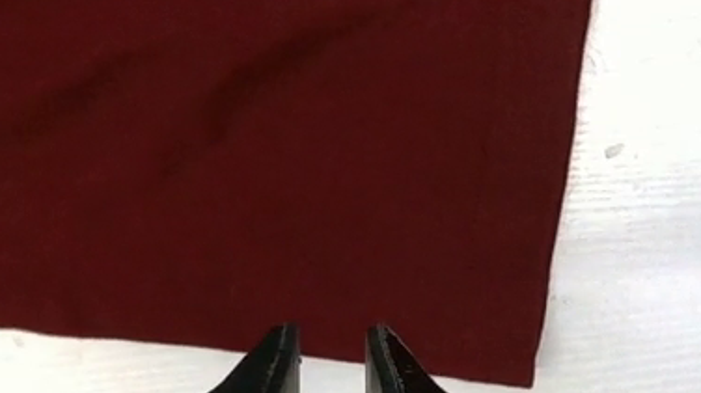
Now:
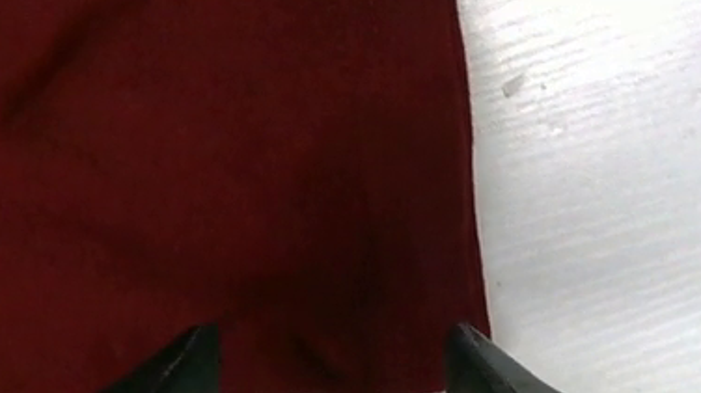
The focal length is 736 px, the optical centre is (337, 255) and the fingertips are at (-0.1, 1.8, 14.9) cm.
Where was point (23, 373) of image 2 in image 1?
[157, 295]
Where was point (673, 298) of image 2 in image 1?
[696, 342]
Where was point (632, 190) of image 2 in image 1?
[683, 251]
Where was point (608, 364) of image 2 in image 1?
[632, 385]
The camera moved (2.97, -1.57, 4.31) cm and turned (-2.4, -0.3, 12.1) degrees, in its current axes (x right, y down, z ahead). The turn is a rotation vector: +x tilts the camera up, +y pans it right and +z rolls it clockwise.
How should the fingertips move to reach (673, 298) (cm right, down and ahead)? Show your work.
Same point in image 1: (696, 342)
Lens distortion: small
Corrected for the turn = (696, 342) rotated by (2.4, 0.3, -12.1) degrees = (707, 234)
Parallax in y = 234 - 298 = -64 px
Pixels from centre = 234 - 255 = -21 px
Depth = (focal length · move down - pixels from centre · move ahead) / parallax = (736 · (-1.57) - (-21) · 4.31) / (-64) = (-1155.52 - (-90.51)) / (-64) = -1065.01 / (-64) = 16.6 cm
Right of the camera = (x - centre x) · depth / focal length = (673 - 337) · 16.6 / 736 = 7.6 cm
Down from the camera = (y - centre y) · depth / focal length = (298 - 255) · 16.6 / 736 = 1.0 cm
Offset = (right, down, depth) - fingertips = (7.6, 1.0, 16.6) - (-0.1, 1.8, 14.9) = (7.7, -0.8, 1.7) cm
Between the fingers? no
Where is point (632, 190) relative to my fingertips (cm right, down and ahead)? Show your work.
Same point in image 1: (683, 251)
Lens distortion: small
Corrected for the turn = (683, 251) rotated by (2.4, 0.3, -12.1) degrees = (677, 147)
Parallax in x = 677 - 632 = 45 px
Pixels from centre = 677 - 337 = 340 px
Depth = (focal length · move right - pixels from centre · move ahead) / parallax = (736 · 2.97 - 340 · 4.31) / 45 = (2185.92 - 1465.4) / 45 = 720.52 / 45 = 16.0 cm
Right of the camera = (x - centre x) · depth / focal length = (632 - 337) · 16.0 / 736 = 6.4 cm
Down from the camera = (y - centre y) · depth / focal length = (190 - 255) · 16.0 / 736 = -1.4 cm
Offset = (right, down, depth) - fingertips = (6.4, -1.4, 16.0) - (-0.1, 1.8, 14.9) = (6.5, -3.2, 1.1) cm
Between the fingers? no
